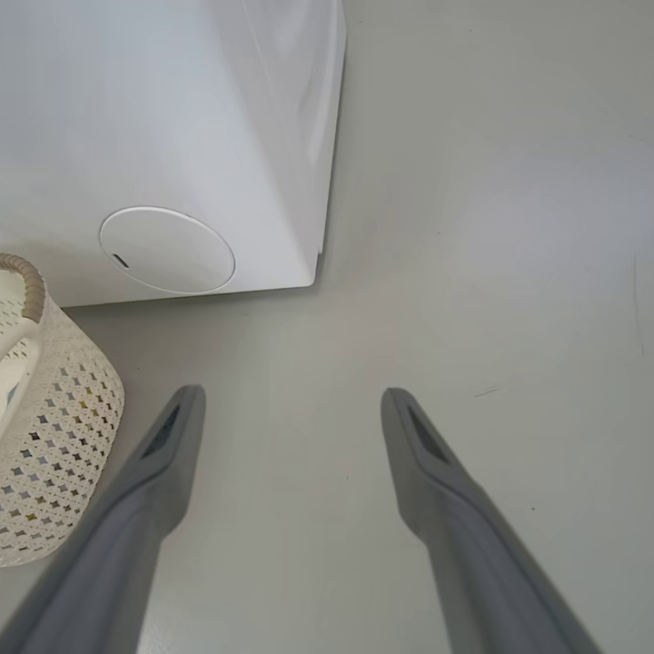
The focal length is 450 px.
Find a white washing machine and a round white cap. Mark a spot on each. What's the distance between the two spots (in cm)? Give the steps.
White washing machine: at (60, 137), depth: about 27.2 cm
Round white cap: at (166, 250), depth: about 36.4 cm
Gap across the image: about 7.0 cm
Depth gap = 36.4 - 27.2 = 9.2 cm
Straight-line distance = sqrt(gap across the image^2 + depth gap^2) = sqrt(7.0^2 + 9.2^2) = 11.6 cm
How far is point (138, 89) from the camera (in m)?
0.238
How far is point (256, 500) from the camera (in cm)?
32.9
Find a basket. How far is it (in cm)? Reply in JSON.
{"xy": [60, 410], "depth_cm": 31.6}
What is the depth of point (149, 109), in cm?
24.9
